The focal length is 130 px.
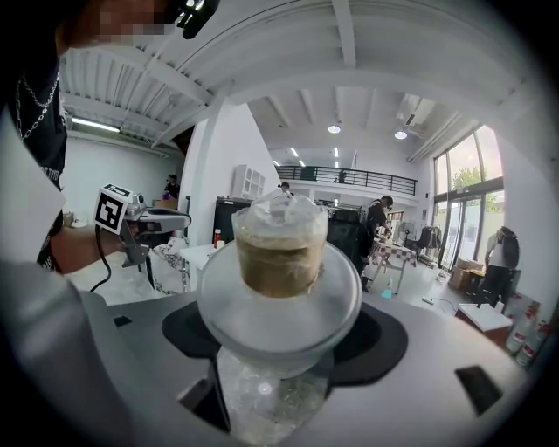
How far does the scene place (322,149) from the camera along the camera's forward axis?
6949mm

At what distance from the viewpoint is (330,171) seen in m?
6.813

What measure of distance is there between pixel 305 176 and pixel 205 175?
6678 mm

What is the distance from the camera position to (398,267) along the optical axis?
1672 mm

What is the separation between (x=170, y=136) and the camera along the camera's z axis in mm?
2247

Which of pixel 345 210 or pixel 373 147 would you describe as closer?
pixel 345 210

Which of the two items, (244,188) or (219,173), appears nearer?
(219,173)

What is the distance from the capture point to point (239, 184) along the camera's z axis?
2.884 meters

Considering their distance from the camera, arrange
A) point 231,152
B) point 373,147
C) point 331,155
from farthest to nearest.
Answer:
point 331,155 > point 373,147 > point 231,152

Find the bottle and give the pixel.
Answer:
(279,257)

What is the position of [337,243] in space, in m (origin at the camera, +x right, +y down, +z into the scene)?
(0.753, 0.279, 1.638)

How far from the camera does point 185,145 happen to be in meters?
2.594

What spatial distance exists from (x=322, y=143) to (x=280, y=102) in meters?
3.155

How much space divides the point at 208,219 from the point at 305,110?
743.3 cm

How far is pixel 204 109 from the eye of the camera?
4.884 ft

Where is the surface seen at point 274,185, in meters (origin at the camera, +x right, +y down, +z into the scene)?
(-0.202, -1.330, 4.694)

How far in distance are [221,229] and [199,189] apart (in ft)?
1.837

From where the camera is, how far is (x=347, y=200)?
22.194 ft
